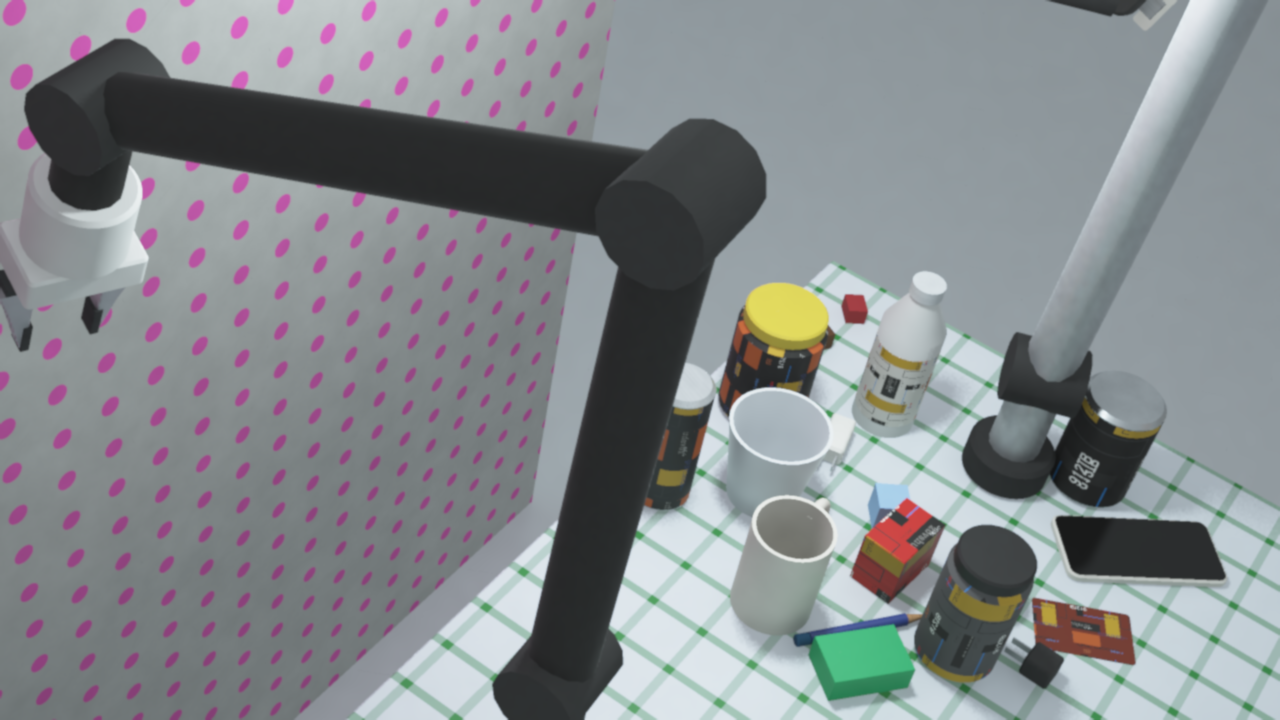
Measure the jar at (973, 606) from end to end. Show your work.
Actual size ~ 13.5 cm
Edge pixels: (941, 676), (1009, 530)
Size in pixels = sqrt((1009 - 941)**2 + (676 - 530)**2) = 161 px
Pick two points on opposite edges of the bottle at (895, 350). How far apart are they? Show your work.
Actual size ~ 5.7 cm
Edge pixels: (873, 343), (934, 365)
Size in pixels = sqrt((934 - 873)**2 + (365 - 343)**2) = 65 px
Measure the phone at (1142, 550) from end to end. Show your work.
Actual size ~ 14.9 cm
Edge pixels: (1058, 547), (1218, 554)
Size in pixels = sqrt((1218 - 1058)**2 + (554 - 547)**2) = 160 px
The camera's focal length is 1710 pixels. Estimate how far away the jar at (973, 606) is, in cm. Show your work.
Depth = focal length * actual size / size in pixels = 1710 * 13.5 / 161 = 143.4 cm
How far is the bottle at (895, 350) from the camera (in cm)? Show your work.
Depth = focal length * actual size / size in pixels = 1710 * 5.7 / 65 = 150.0 cm
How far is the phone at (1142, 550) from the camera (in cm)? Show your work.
Depth = focal length * actual size / size in pixels = 1710 * 14.9 / 160 = 159.2 cm
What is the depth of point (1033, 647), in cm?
140.1
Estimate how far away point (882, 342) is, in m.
1.523
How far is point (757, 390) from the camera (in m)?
1.476
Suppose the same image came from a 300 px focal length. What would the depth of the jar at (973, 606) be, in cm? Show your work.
Depth = focal length * actual size / size in pixels = 300 * 13.5 / 161 = 25.2 cm
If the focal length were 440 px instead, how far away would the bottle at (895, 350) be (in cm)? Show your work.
Depth = focal length * actual size / size in pixels = 440 * 5.7 / 65 = 38.6 cm
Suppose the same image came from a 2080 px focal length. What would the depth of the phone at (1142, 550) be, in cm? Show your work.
Depth = focal length * actual size / size in pixels = 2080 * 14.9 / 160 = 193.7 cm
